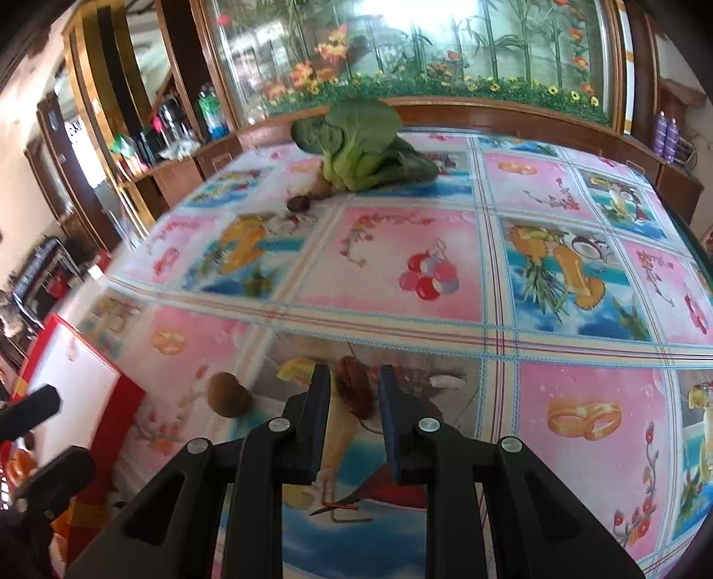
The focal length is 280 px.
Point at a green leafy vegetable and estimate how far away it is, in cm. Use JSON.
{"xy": [357, 147], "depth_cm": 23.5}
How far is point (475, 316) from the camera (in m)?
0.147
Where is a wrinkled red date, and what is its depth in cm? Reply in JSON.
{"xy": [357, 394], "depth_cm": 11.9}
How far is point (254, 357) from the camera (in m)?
0.155
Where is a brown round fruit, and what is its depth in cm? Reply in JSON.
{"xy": [230, 394], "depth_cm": 12.1}
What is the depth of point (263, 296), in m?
0.190
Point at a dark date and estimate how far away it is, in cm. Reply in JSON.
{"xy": [299, 204], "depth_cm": 25.6}
